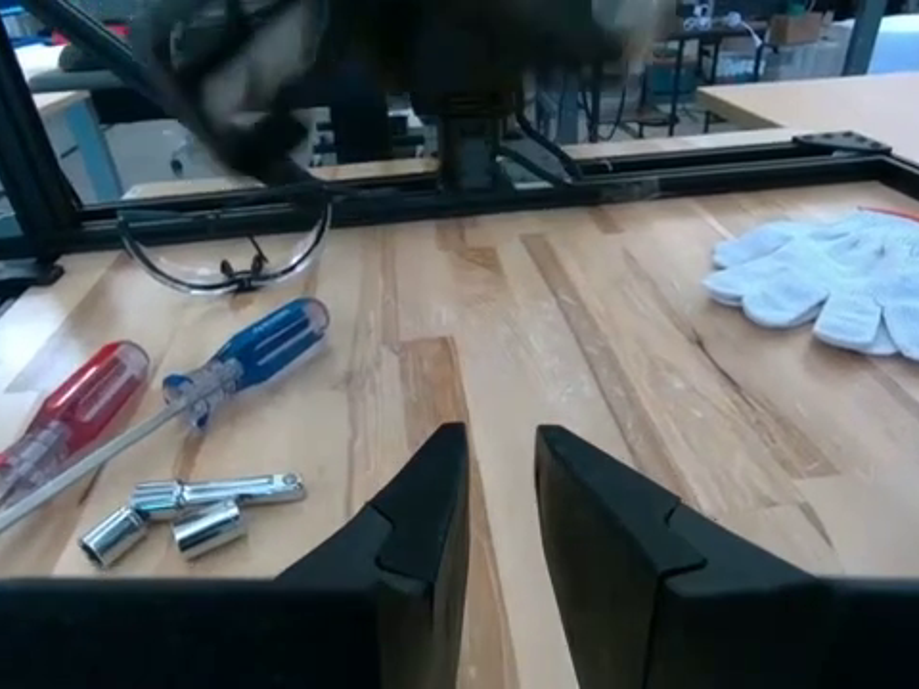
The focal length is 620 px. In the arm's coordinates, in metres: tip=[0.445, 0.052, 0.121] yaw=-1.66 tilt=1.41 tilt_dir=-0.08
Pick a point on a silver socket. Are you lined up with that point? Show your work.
Silver socket: pixel (117, 534)
Where the gripper would land, going straight down: below the image
Offset right in the image ≈ -0.154 m
Offset up in the image ≈ 0.093 m
Image right, in the arm's axes = (cos(yaw), sin(yaw)) = (cos(-1.66), sin(-1.66)) = (-0.089, -0.996)
Image up, in the arm's axes = (-sin(yaw), cos(yaw)) = (0.996, -0.089)
Move = offset right * image right + offset up * image up = -0.154 * (-0.089, -0.996) + 0.093 * (0.996, -0.089) = (0.106, 0.145) m
Goal = tip + move = (0.445, 0.052) + (0.106, 0.145) = (0.551, 0.197) m
Distance to move = sqrt(0.106^2 + 0.145^2) = 0.180 m
Lined up (within 0.02 m)? 0.180 >= 0.02, so no
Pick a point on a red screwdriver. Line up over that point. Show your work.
Red screwdriver: pixel (79, 410)
Where the gripper would land, going straight down: below the image
Offset right in the image ≈ -0.200 m
Offset up in the image ≈ 0.161 m
Image right, in the arm's axes = (cos(yaw), sin(yaw)) = (cos(-1.66), sin(-1.66)) = (-0.089, -0.996)
Image up, in the arm's axes = (-sin(yaw), cos(yaw)) = (0.996, -0.089)
Move = offset right * image right + offset up * image up = -0.200 * (-0.089, -0.996) + 0.161 * (0.996, -0.089) = (0.178, 0.185) m
Goal = tip + move = (0.445, 0.052) + (0.178, 0.185) = (0.623, 0.237) m
Distance to move = sqrt(0.178^2 + 0.185^2) = 0.257 m
Already lined up (within 0.02 m)? 0.257 >= 0.02, so no
